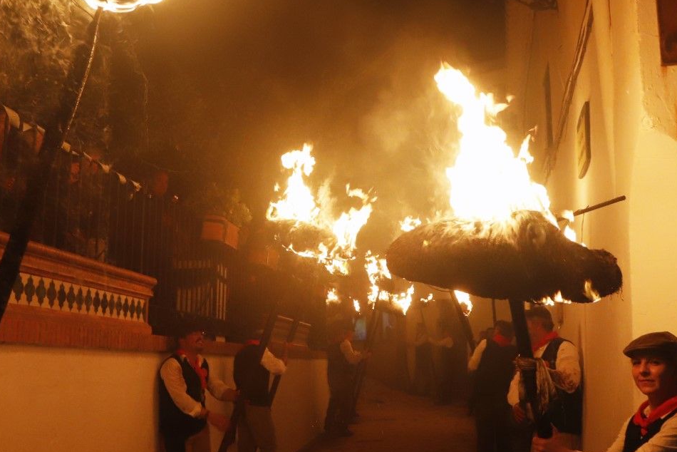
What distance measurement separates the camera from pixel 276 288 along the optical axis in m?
13.1

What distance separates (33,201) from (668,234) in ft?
12.1

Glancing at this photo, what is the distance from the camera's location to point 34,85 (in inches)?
303

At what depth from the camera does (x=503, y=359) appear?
10.2 metres

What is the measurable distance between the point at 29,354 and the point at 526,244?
3484 mm

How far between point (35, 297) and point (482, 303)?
2291 cm

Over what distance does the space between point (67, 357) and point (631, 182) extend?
164 inches

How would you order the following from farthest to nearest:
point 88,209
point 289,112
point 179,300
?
1. point 289,112
2. point 179,300
3. point 88,209

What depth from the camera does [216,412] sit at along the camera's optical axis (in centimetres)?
938

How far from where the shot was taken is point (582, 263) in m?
4.19

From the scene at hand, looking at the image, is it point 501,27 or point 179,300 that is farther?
point 501,27

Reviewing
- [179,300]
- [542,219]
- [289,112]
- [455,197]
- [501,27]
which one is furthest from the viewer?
[501,27]

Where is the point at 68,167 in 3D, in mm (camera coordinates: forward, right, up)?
(6715, -2417, 526)

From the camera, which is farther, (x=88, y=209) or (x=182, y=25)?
(x=182, y=25)

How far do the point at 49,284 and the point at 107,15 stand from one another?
10.9 ft

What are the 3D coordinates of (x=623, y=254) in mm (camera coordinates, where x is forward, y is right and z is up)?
(5146, 1785, -178)

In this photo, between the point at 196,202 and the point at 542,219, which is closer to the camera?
the point at 542,219

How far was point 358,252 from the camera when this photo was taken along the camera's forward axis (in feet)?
66.2

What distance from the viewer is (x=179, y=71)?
9866 millimetres

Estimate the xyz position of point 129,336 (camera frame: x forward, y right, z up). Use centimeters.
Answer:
(702, -193, -102)

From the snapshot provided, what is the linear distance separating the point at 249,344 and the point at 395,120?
9.08 metres

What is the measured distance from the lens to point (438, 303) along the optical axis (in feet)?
95.9

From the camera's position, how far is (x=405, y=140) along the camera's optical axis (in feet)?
63.9
